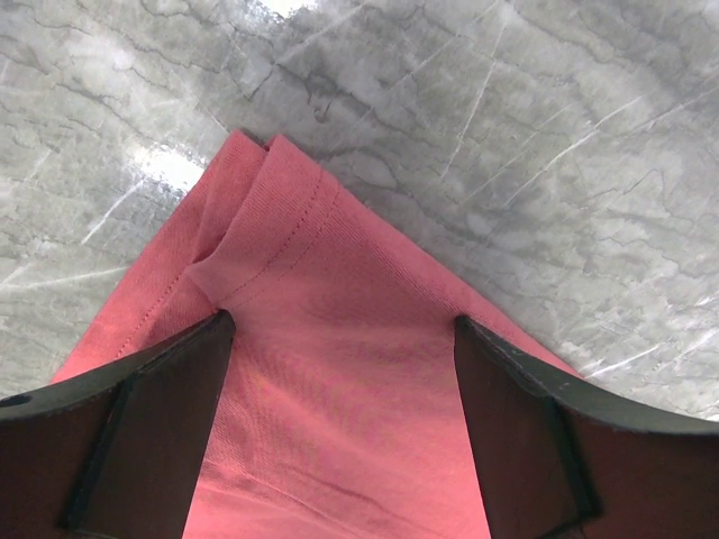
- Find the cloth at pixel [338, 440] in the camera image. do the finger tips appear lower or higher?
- The finger tips are higher in the camera image.
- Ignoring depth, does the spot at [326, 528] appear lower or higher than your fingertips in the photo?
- The spot at [326, 528] is lower in the photo.
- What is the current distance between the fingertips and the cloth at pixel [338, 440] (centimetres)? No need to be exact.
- Close to 6cm.
